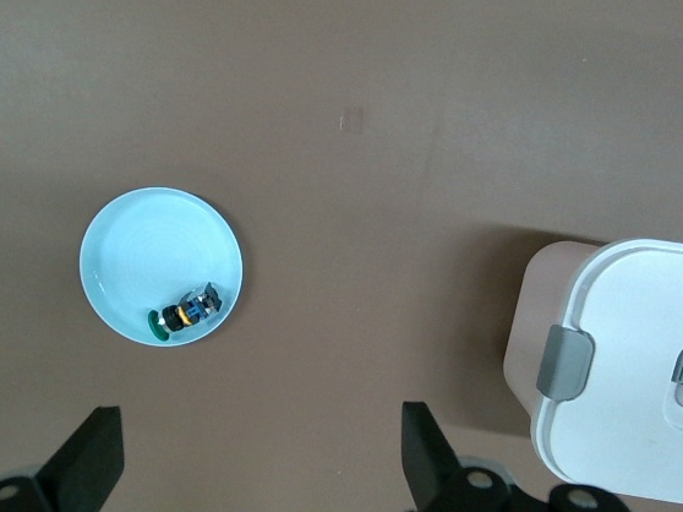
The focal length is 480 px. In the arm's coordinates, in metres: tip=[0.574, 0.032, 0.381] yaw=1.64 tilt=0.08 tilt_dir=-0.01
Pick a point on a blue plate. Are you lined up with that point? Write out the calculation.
Blue plate: at (157, 244)
Where the gripper would land: (288, 230)
Offset right in the image ≈ -0.153 m
Offset up in the image ≈ -0.012 m
Image right, in the arm's axes = (cos(yaw), sin(yaw)) = (cos(1.64), sin(1.64)) = (-0.069, 0.998)
Image up, in the arm's axes = (-sin(yaw), cos(yaw)) = (-0.998, -0.069)
Move = offset right × image right + offset up × image up = -0.153 × (-0.069, 0.998) + (-0.012) × (-0.998, -0.069) = (0.023, -0.152) m
Target = tip + move = (0.574, 0.032) + (0.023, -0.152) = (0.597, -0.120) m
Length of the move = √(0.023² + (-0.152)²) = 0.154 m
Lined up (within 0.02 m)? 0.154 ≥ 0.02, so no
